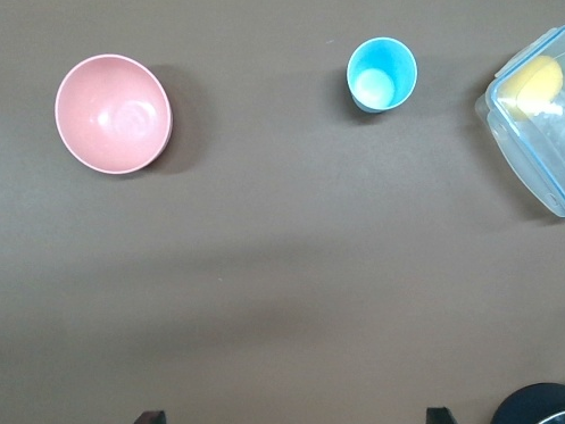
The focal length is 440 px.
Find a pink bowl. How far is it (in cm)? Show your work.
Position in the image: (114, 118)
Endpoints: (73, 154), (153, 74)
Span in the image = √((153 − 73)² + (154 − 74)²) = 113 px
Actual span ≈ 13.4 cm
Depth = focal length × actual span ÷ span in the image = 440 × 13.4 ÷ 113 = 52.2 cm
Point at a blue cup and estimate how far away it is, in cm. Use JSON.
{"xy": [382, 67], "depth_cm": 54.4}
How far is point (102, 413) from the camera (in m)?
0.62
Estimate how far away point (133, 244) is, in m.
0.58
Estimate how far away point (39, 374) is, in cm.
61.0
